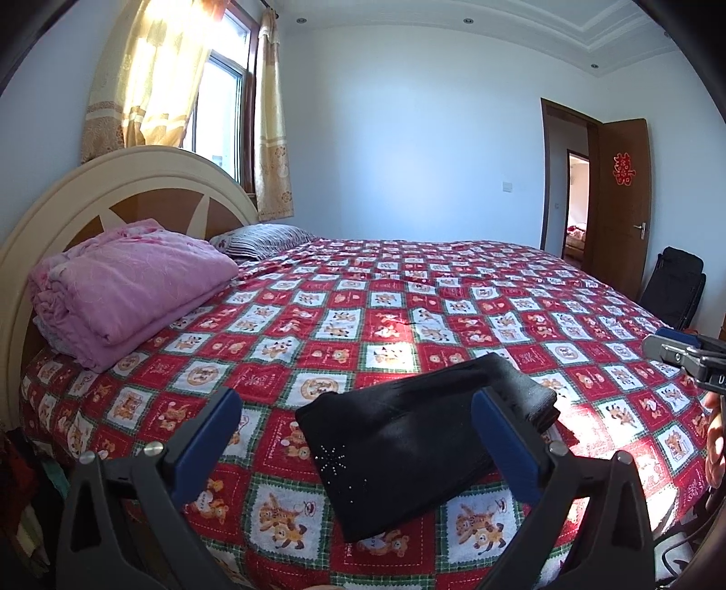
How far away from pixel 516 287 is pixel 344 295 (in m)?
0.533

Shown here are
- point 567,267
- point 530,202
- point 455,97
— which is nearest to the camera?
point 567,267

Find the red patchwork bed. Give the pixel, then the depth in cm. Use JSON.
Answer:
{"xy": [454, 290], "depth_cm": 74.8}

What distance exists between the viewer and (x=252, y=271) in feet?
3.059

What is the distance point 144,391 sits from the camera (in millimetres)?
331

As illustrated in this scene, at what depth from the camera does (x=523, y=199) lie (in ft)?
6.875

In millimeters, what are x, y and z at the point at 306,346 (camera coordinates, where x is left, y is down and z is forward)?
(84, 63, 478)

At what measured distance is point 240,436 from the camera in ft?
0.927

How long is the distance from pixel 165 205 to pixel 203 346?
817 millimetres

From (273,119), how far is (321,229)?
110.3 centimetres

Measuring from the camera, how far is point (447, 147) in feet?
6.635

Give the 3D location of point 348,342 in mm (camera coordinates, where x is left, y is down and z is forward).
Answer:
(11, 58, 490)

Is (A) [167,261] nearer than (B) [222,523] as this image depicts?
No

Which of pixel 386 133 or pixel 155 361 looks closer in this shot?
pixel 155 361

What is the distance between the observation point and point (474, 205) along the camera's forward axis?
7.210 feet

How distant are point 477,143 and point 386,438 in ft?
8.399

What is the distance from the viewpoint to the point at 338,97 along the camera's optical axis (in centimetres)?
192.2

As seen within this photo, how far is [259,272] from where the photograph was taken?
0.898 m
